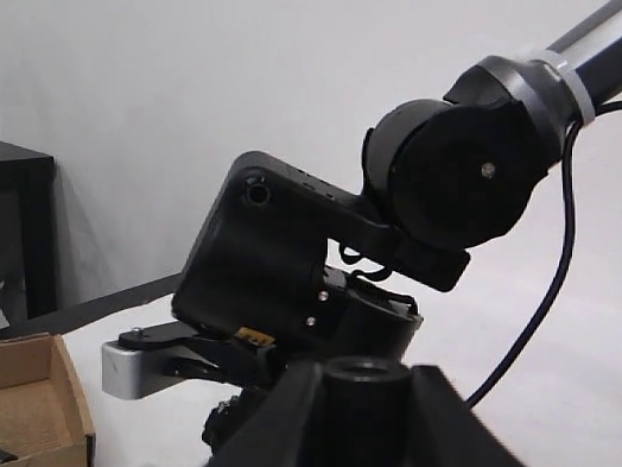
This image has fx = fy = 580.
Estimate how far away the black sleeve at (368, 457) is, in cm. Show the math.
True size ≈ 1.5 cm
Opposite edges: (322, 455), (406, 460)
Size in the image = sqrt((406 - 322)^2 + (460 - 455)^2) = 84 px
Depth = focal length * true size / size in the image = 580 * 1.5 / 84 = 10.4 cm
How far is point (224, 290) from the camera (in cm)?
24.7
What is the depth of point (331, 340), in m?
0.259
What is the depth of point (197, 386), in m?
0.508
